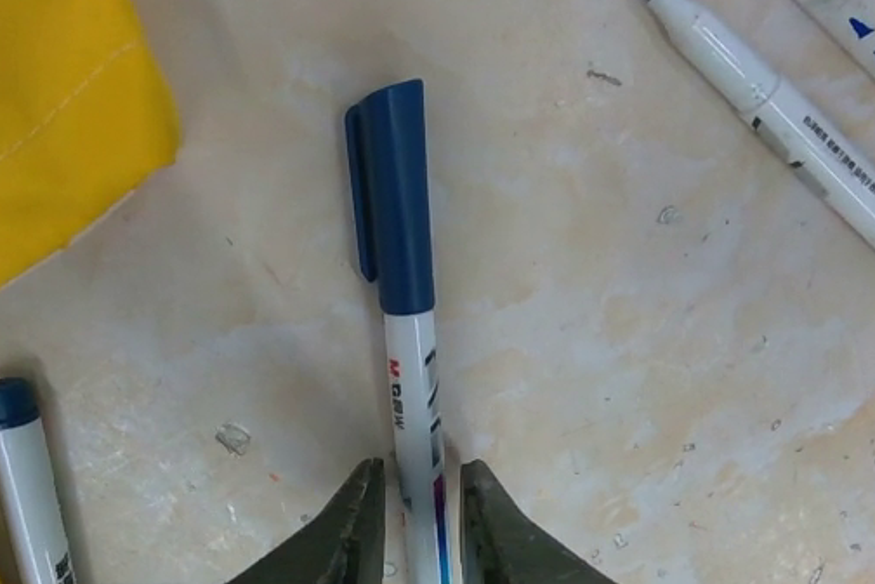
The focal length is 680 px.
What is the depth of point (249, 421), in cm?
14.5
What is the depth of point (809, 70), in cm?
13.6
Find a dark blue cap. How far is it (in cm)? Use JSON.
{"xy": [386, 129], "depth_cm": 11.9}
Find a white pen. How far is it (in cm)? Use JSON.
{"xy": [768, 103], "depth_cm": 13.0}
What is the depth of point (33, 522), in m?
0.14
